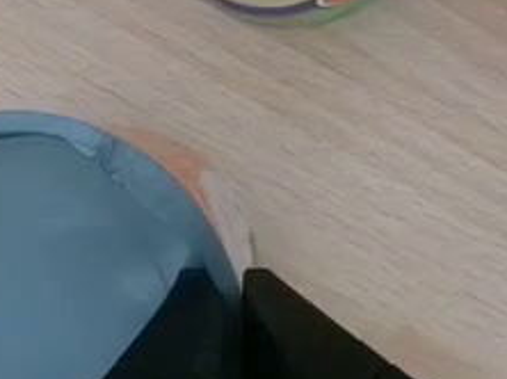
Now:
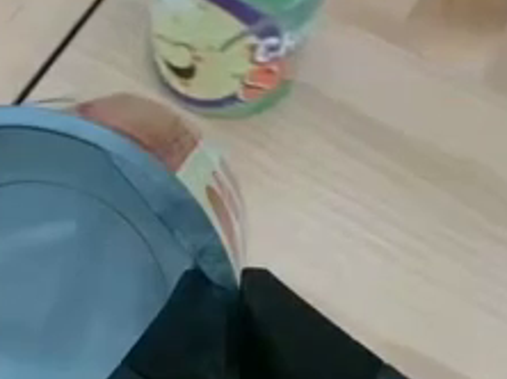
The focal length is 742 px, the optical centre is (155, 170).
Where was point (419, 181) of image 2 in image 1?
out of view
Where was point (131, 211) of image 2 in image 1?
moved
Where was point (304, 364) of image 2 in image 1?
on the gripper
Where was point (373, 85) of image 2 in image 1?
out of view
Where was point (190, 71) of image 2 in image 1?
out of view
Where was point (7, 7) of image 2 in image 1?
out of view
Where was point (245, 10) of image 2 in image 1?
out of view
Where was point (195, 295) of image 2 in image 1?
on the gripper
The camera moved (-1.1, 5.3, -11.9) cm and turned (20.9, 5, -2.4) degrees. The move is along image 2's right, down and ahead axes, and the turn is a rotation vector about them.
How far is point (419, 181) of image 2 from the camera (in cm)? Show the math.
In image 1: out of view, so can't triangulate
Estimated depth ≈ 29.0 cm
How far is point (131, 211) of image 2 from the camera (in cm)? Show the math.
In image 1: it moved, so can't triangulate
Estimated depth ≈ 11.4 cm
